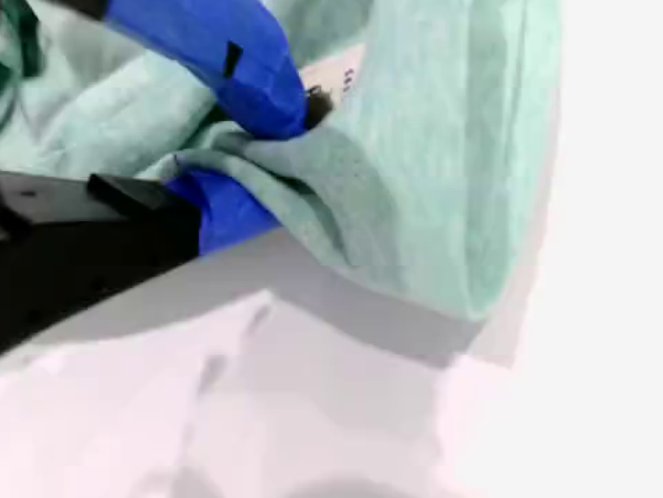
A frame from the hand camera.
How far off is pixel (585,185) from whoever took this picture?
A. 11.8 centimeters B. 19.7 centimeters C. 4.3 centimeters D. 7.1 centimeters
A. 11.8 centimeters
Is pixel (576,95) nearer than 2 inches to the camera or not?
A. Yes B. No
B. No
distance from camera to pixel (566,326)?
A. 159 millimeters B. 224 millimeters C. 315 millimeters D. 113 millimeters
D. 113 millimeters
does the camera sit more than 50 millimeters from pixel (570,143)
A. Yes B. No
A. Yes
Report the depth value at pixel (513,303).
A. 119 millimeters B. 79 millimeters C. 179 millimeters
A. 119 millimeters
